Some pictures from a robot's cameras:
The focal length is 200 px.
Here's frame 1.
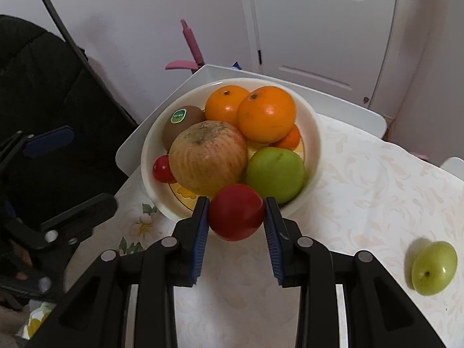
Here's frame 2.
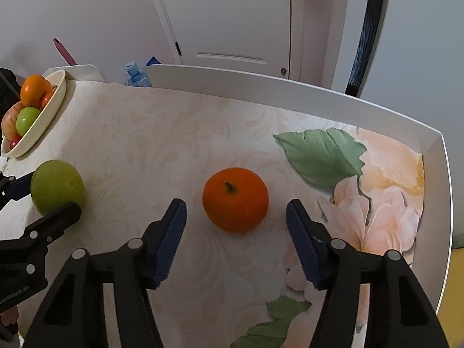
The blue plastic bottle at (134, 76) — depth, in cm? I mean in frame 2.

It's 83.2 centimetres away.

